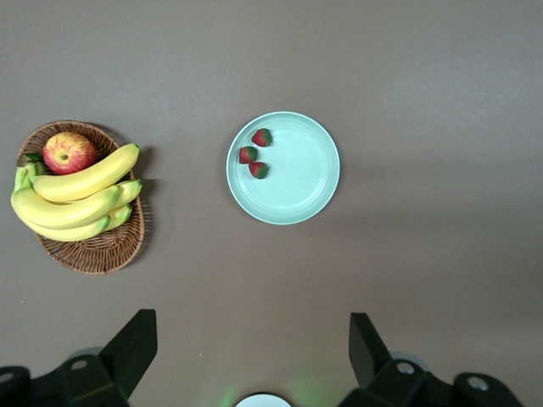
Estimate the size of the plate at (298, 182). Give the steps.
True span ~ 20.0 cm
Edges: (282, 111), (282, 225)
Apparent span = 225 - 111 = 114 px
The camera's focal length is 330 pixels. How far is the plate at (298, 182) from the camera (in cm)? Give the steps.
Depth = focal length * true span / apparent span = 330 * 20.0 / 114 = 57.9 cm
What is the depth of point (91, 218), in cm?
52.0
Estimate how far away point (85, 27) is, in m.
0.547
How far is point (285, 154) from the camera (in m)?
0.591
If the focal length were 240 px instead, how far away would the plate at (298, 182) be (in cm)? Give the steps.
Depth = focal length * true span / apparent span = 240 * 20.0 / 114 = 42.1 cm
